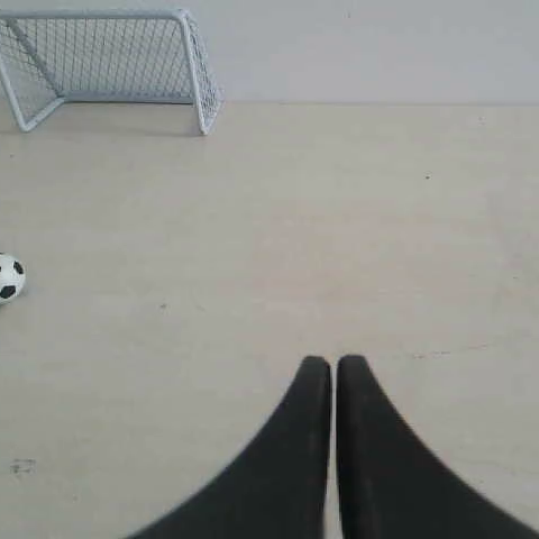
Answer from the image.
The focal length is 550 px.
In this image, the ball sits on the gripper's left.
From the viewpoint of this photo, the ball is 37.5 centimeters away.
